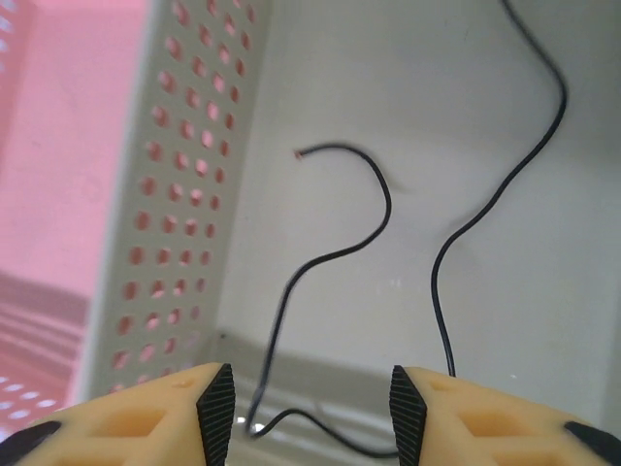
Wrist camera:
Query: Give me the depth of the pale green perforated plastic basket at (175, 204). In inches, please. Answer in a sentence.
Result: Relative to the camera, the pale green perforated plastic basket at (175, 204) sits at a depth of 7.0 in.
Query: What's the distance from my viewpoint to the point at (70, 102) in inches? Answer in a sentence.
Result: The distance between the camera and the point at (70, 102) comes out to 10.7 in.
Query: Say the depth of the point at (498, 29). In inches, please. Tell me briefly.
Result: The point at (498, 29) is at a depth of 7.2 in.
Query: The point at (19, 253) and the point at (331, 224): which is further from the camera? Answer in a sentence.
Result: Ranking the point at (19, 253) and the point at (331, 224) by depth, the farther comes out as the point at (19, 253).
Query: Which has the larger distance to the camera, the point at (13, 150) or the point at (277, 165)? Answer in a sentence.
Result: Of the point at (13, 150) and the point at (277, 165), the camera is farther from the point at (13, 150).
